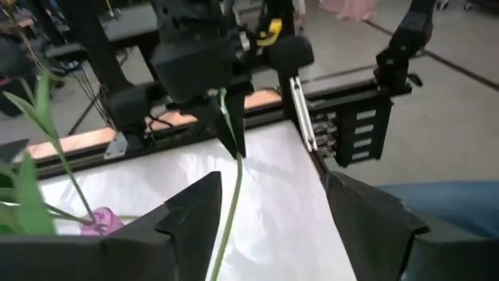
Measuring the gap starting at the green leaf near [35, 219] and ending at the gripper, which direction would the ruler point, from the camera's view, left or right?
Answer:
Right
If the green leaf near [35, 219] were moved to exactly where the pink vase near [110, 222] is, would it look bigger in the photo?
Answer:
No
If the two objects were actually the same size, which would look bigger in the image, the green leaf near [35, 219] or the pink vase near [110, 222]?
Answer:
The green leaf
As the wrist camera sees it, which direction, left or right, takes the gripper away from contact with the pink vase near [110, 222]?
Answer:
Right
